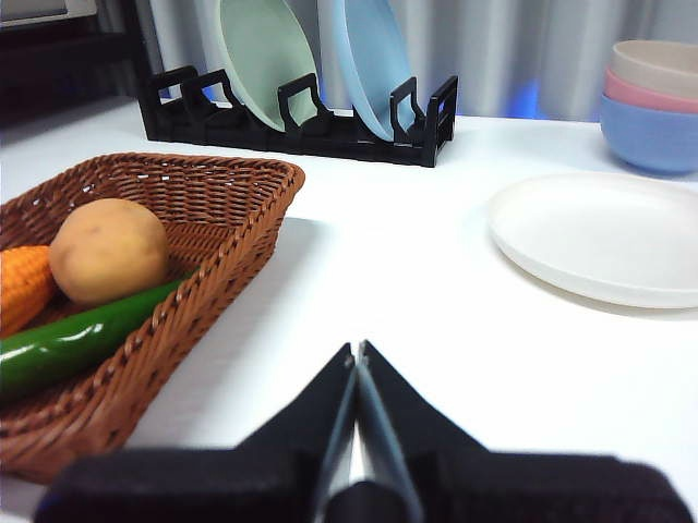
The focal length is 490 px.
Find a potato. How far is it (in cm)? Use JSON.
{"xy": [107, 253], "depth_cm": 28.2}
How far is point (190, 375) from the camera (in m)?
0.284
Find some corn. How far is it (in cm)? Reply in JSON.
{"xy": [27, 289], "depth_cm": 29.0}
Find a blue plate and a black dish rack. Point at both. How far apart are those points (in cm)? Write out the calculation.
Blue plate: pixel (372, 51), depth ≈ 61.0 cm
Black dish rack: pixel (190, 119), depth ≈ 65.6 cm
Offset across the image ≈ 25.1 cm
Depth offset = 65.6 - 61.0 = 4.6 cm
Straight-line distance = sqrt(offset across the image^2 + depth offset^2) = sqrt(25.1^2 + 4.6^2) = 25.5 cm
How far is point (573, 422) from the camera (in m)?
0.247
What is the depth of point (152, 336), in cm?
22.3
